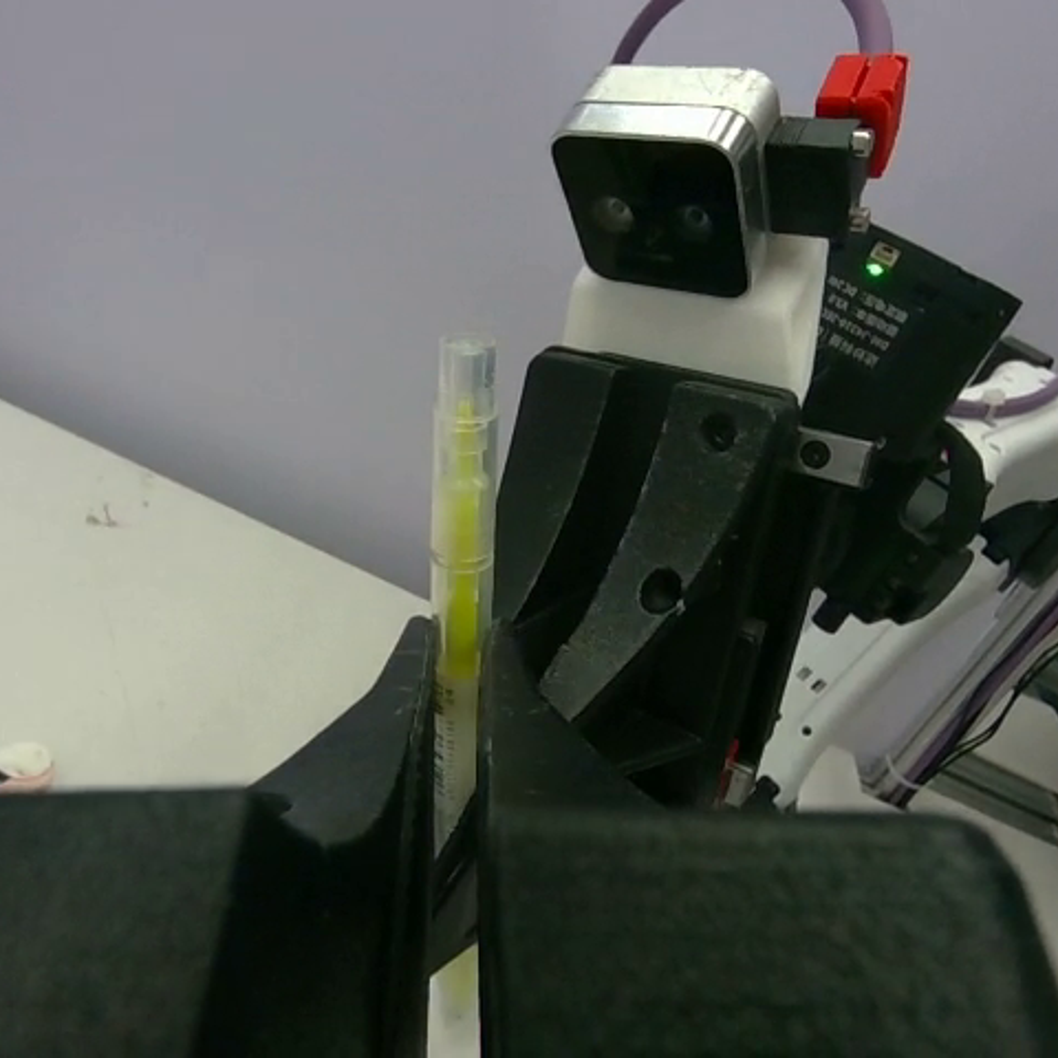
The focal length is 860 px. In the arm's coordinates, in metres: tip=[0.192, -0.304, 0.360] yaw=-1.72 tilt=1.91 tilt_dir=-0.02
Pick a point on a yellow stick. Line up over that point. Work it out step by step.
Yellow stick: at (463, 508)
Going straight down, the gripper lands at: (458, 677)
Error right in the image ≈ -0.010 m
Error up in the image ≈ 0.000 m
Image right, in the arm's axes = (cos(yaw), sin(yaw)) = (cos(-1.72), sin(-1.72)) = (-0.149, -0.989)
Image up, in the arm's axes = (-sin(yaw), cos(yaw)) = (0.989, -0.149)
Move = error right × image right + error up × image up = -0.010 × (-0.149, -0.989) + 0.000 × (0.989, -0.149) = (0.001, 0.010) m
New position = tip + move = (0.192, -0.304) + (0.001, 0.010) = (0.193, -0.294) m
Length of the move = √(0.001² + 0.010²) = 0.010 m
Already lined up (within 0.02 m)? 0.010 < 0.02, so yes
